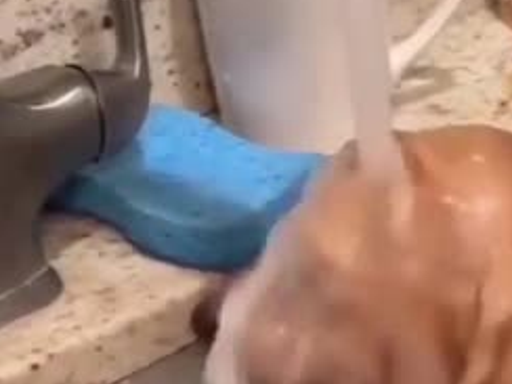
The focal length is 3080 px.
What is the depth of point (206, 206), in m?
1.416
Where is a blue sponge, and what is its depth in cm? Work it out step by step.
Position in the image: (189, 192)
Edge pixels: (57, 192), (301, 192)
Apparent size = 301 - 57 = 244 px
Actual size ≈ 11.3 cm
Distance from the camera = focal length · actual size / apparent size = 3080 · 11.3 / 244 = 142.6 cm
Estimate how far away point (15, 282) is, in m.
1.380
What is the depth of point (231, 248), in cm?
139.9
